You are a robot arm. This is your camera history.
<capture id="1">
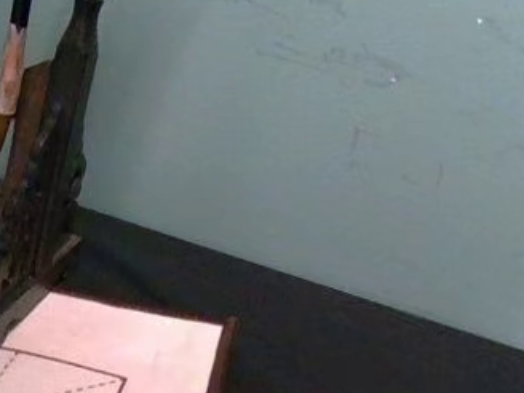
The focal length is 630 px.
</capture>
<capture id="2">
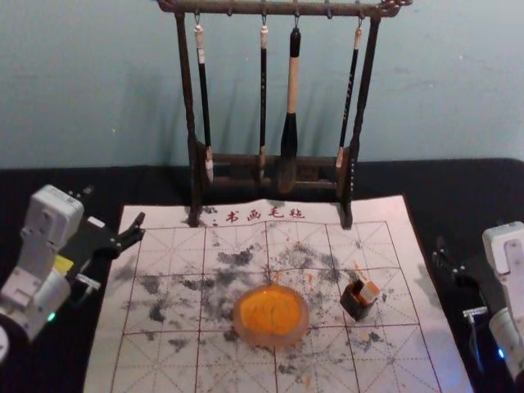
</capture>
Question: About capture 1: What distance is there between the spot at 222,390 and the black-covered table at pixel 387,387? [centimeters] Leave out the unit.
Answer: 10.4

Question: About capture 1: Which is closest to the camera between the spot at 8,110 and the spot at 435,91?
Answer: spot at 8,110

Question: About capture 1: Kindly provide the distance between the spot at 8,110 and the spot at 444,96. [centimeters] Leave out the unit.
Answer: 25.6

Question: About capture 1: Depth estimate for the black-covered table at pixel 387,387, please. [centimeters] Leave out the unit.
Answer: 35.2

